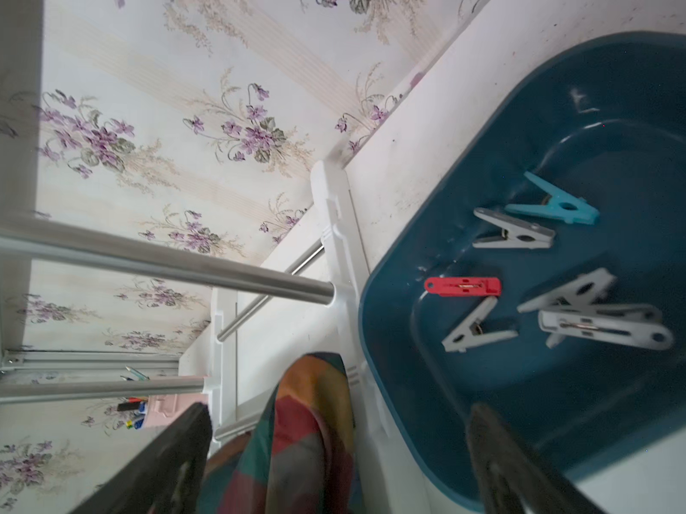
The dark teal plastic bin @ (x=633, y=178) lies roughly 9 inches from the fingertips.
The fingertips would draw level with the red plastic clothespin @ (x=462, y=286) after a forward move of 5 inches.
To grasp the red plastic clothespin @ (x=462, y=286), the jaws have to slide right.
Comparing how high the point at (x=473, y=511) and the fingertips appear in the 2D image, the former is lower.
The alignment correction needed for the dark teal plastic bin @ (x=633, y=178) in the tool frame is 7 inches right and 2 inches up.
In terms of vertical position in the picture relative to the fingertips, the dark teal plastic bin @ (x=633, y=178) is further up.
